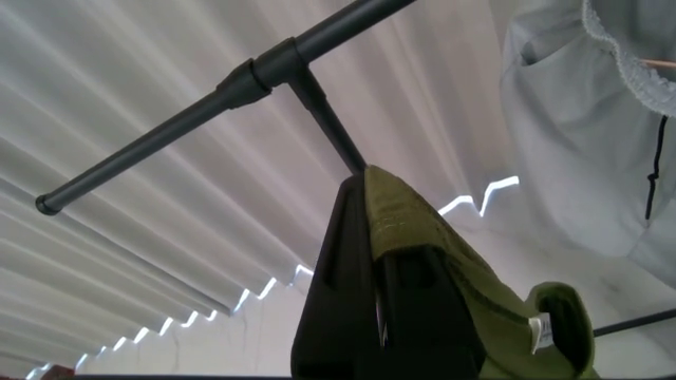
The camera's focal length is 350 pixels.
**Is point (x=568, y=114) at a shallower depth than point (x=568, y=278)? Yes or no?**
yes

**Is point (x=546, y=139) more in the foreground than point (x=172, y=278)? Yes or no?**
yes

**Depth estimate for point (x=119, y=94), please.**
39.7 in

**Does point (x=453, y=157) or point (x=317, y=69) sit farther from the camera?**
point (x=453, y=157)

**How far would I have to move to get from point (x=568, y=278) to point (x=453, y=157) in a straight line?**
21.4 in

